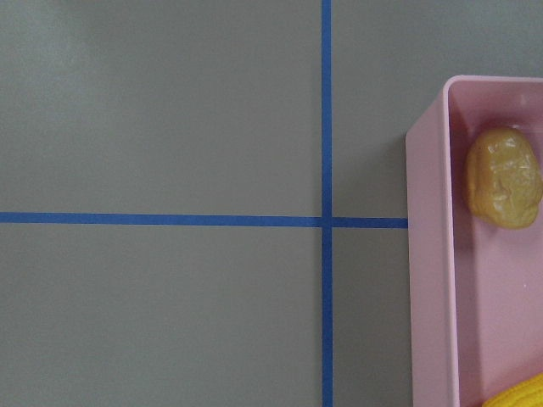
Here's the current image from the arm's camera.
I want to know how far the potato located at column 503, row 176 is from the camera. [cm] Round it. Maybe 35 centimeters.
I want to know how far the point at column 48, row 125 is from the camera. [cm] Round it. Maybe 39 centimeters.
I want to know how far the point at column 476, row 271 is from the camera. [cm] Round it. Maybe 39 centimeters.
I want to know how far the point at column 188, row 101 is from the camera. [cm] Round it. Maybe 40 centimeters.
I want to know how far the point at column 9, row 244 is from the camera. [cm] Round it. Maybe 38 centimeters.
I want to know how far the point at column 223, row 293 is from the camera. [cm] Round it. Maybe 38 centimeters.
